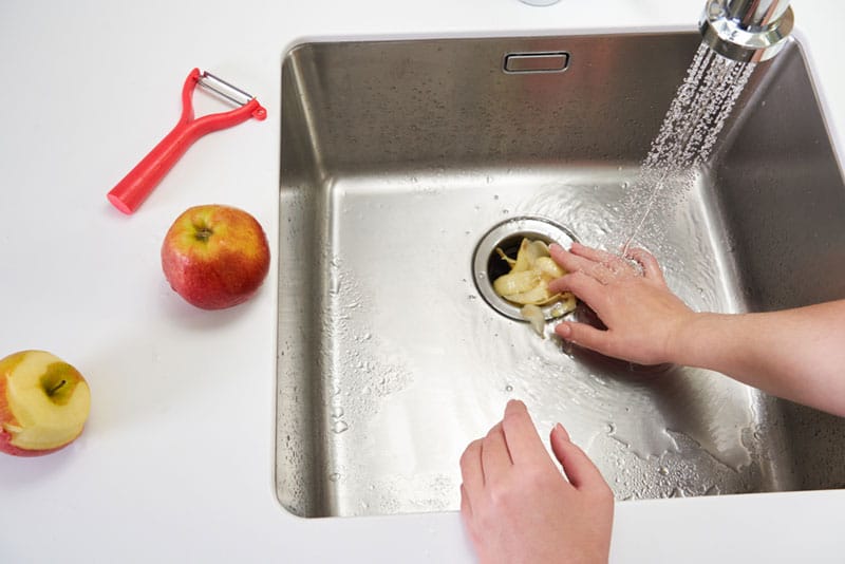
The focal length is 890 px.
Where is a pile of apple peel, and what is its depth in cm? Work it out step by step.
Position in the image: (533, 283)
Edge pixels: (520, 243), (543, 335)
Apparent span = sqrt((543 - 520)^2 + (335 - 243)^2) = 95 px
True span: about 8.8 cm
Depth = focal length * true span / apparent span = 890 * 8.8 / 95 = 82.4 cm
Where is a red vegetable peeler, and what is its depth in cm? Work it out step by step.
Position in the image: (184, 138)
Edge pixels: (114, 204), (237, 88)
Apparent span = sqrt((237 - 114)^2 + (204 - 88)^2) = 169 px
True span: about 13.2 cm
Depth = focal length * true span / apparent span = 890 * 13.2 / 169 = 69.5 cm
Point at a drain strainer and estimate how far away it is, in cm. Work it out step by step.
Position in the image: (510, 247)
Edge pixels: (482, 297), (542, 218)
Apparent span = sqrt((542 - 482)^2 + (297 - 218)^2) = 99 px
True span: about 9.6 cm
Depth = focal length * true span / apparent span = 890 * 9.6 / 99 = 86.3 cm
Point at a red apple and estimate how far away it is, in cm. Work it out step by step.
Position in the image: (216, 256)
Edge pixels: (162, 254), (269, 259)
Apparent span = sqrt((269 - 162)^2 + (259 - 254)^2) = 107 px
True span: about 7.7 cm
Depth = focal length * true span / apparent span = 890 * 7.7 / 107 = 64.0 cm
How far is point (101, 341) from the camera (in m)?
0.639
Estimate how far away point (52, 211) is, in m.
0.680
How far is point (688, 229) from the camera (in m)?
0.861
